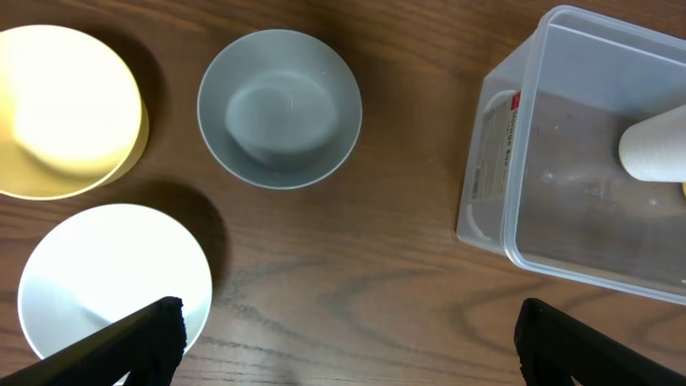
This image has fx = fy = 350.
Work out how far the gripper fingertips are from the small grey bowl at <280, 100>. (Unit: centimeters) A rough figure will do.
24
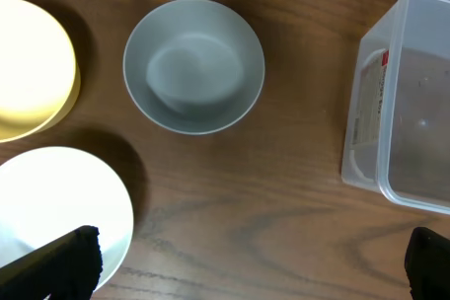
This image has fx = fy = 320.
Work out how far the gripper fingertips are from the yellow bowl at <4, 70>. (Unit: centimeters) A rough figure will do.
31
